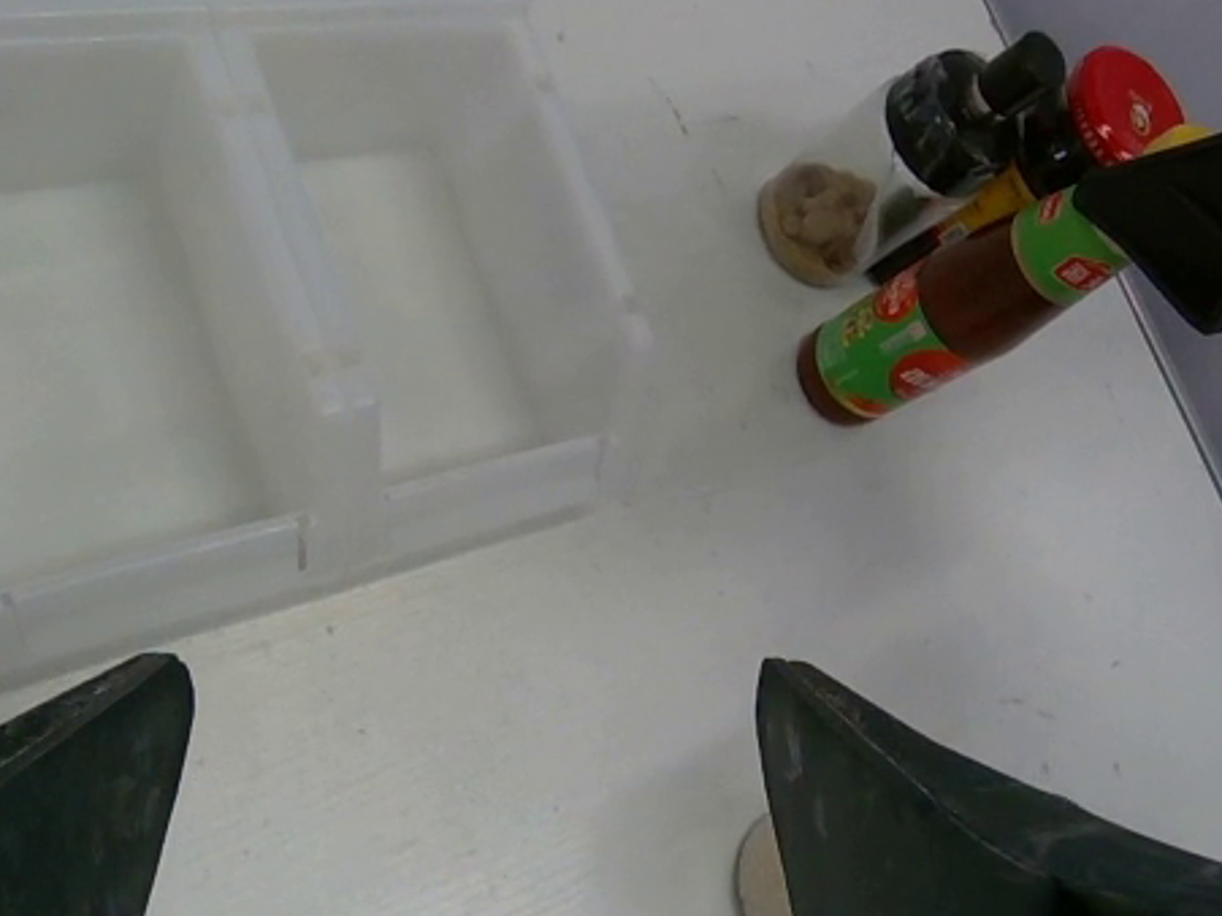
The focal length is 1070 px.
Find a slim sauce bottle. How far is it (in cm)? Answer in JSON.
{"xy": [955, 313], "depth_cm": 43.0}
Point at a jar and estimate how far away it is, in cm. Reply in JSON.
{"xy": [925, 142], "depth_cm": 44.0}
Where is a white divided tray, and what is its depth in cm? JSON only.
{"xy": [239, 280], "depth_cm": 35.1}
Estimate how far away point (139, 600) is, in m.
0.325
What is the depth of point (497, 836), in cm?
39.6
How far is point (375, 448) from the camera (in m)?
0.342
